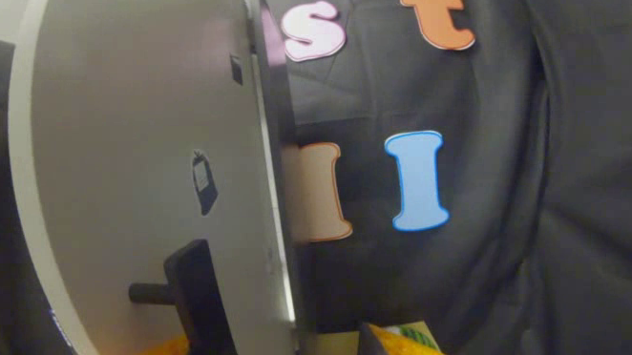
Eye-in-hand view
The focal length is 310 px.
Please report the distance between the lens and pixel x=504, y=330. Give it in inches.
32.1 inches
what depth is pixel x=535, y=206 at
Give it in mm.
743 millimetres
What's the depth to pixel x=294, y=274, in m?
0.417 metres
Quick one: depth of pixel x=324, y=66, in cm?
80.0 centimetres
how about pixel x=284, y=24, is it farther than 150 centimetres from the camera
No
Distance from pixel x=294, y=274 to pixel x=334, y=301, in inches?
21.1 inches
